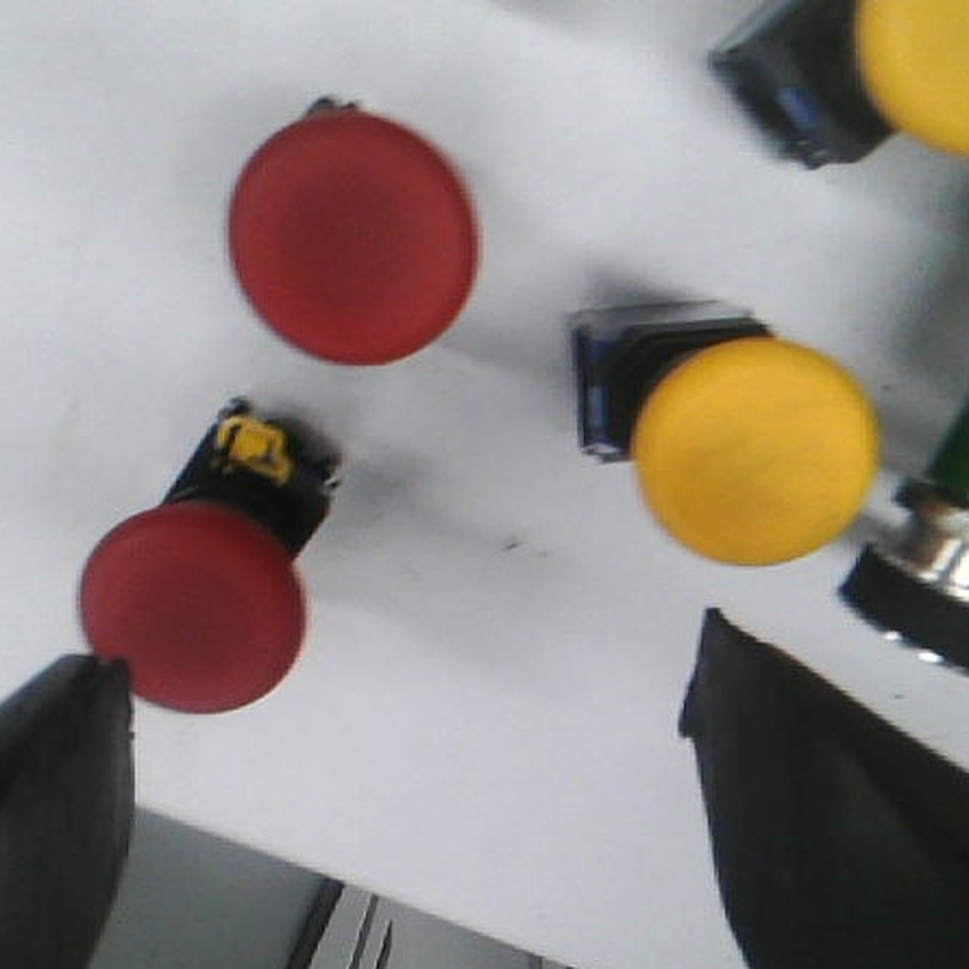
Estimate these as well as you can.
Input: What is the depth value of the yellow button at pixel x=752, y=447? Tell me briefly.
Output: The yellow button at pixel x=752, y=447 sits about 171 millimetres away.
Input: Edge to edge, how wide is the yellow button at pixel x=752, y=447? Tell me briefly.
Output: Somewhere near 37 millimetres.
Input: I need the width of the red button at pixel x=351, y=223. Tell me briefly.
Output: About 38 millimetres.
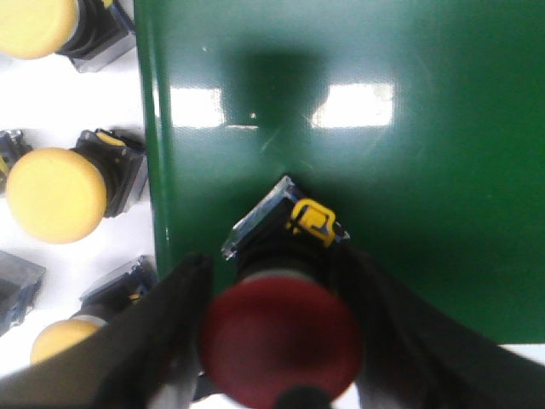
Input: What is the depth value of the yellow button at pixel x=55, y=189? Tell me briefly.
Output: The yellow button at pixel x=55, y=189 sits about 166 millimetres away.
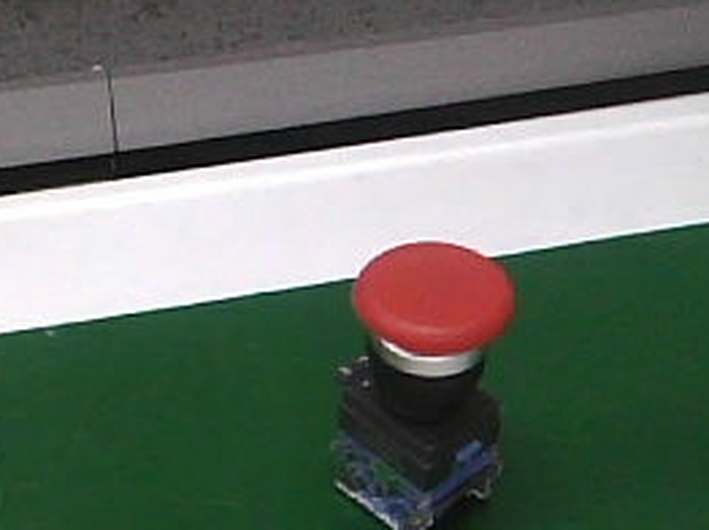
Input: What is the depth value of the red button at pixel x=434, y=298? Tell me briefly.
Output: The red button at pixel x=434, y=298 sits about 308 millimetres away.
